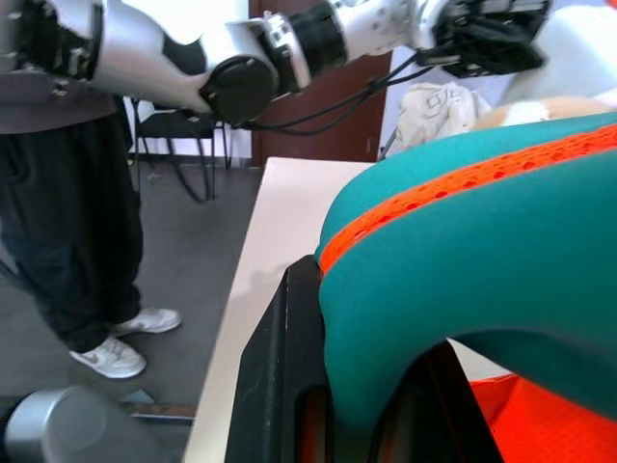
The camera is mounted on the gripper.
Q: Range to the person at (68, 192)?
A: ~88.1 cm
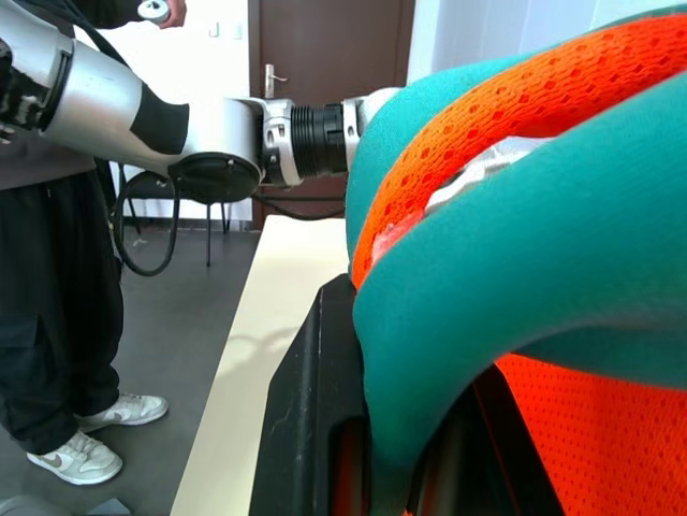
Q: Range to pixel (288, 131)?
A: ~30.6 cm
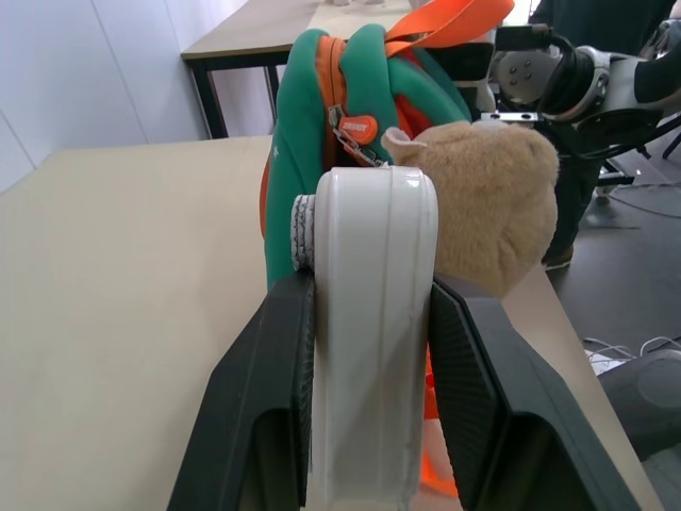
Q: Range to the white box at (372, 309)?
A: ~8.7 cm
